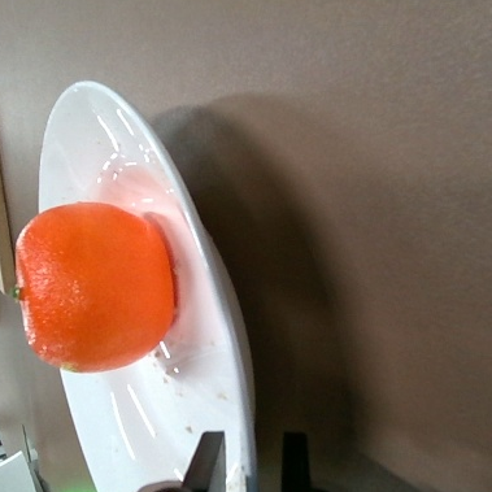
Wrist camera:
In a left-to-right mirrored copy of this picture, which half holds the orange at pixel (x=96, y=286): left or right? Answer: right
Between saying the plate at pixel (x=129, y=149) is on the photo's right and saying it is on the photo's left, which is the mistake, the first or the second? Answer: the first
